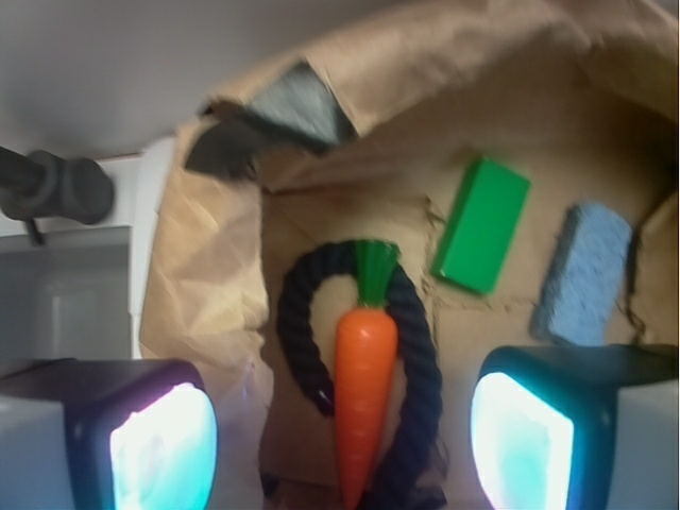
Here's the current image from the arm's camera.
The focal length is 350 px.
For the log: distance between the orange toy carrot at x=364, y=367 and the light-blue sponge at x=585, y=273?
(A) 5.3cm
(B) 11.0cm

B

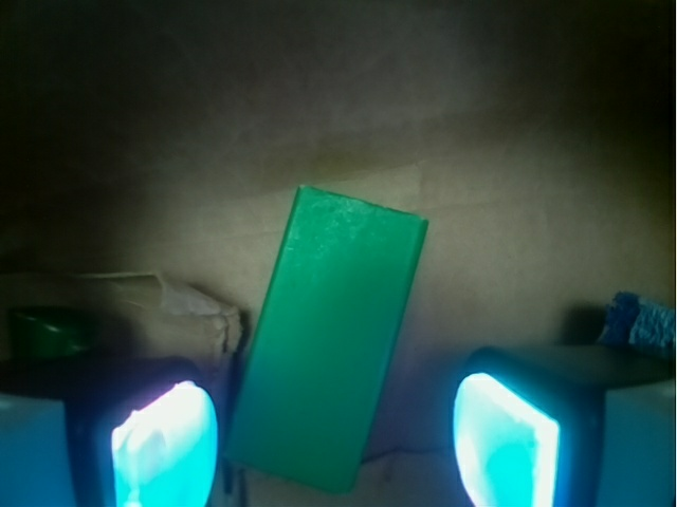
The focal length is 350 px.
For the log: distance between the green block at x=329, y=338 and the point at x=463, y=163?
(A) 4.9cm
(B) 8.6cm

A

